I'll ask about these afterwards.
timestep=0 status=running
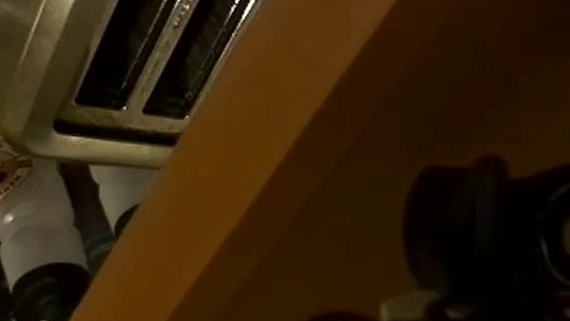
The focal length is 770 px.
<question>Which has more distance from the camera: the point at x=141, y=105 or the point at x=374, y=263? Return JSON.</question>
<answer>{"result": "point at x=141, y=105"}</answer>
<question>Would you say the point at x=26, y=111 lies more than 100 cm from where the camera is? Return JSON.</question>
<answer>{"result": false}</answer>
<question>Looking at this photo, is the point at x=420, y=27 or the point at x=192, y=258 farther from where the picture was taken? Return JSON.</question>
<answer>{"result": "point at x=192, y=258"}</answer>
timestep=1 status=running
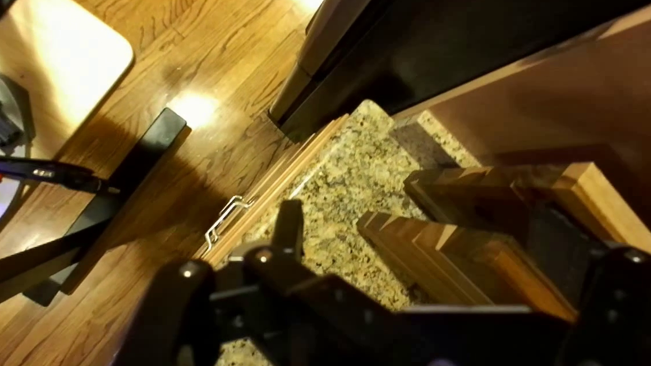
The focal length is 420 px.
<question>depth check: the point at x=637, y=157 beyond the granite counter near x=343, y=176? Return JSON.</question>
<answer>{"result": false}</answer>
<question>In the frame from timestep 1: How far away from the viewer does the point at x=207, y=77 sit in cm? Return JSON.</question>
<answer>{"result_cm": 150.7}</answer>
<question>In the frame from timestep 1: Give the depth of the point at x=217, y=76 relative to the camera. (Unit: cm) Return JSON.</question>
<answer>{"result_cm": 151.6}</answer>
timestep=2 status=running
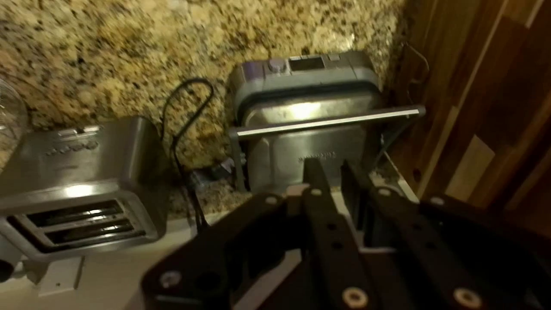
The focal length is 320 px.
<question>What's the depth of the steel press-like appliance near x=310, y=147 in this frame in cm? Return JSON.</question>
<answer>{"result_cm": 60.4}</answer>
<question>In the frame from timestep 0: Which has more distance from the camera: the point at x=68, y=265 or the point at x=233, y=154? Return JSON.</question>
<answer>{"result": "point at x=68, y=265"}</answer>
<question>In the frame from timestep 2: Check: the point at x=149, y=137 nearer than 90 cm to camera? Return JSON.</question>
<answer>{"result": true}</answer>
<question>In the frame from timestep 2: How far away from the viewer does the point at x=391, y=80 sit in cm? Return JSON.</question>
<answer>{"result_cm": 72.9}</answer>
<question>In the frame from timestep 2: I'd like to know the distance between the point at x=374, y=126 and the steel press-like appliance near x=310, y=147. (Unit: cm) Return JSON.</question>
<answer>{"result_cm": 13.0}</answer>
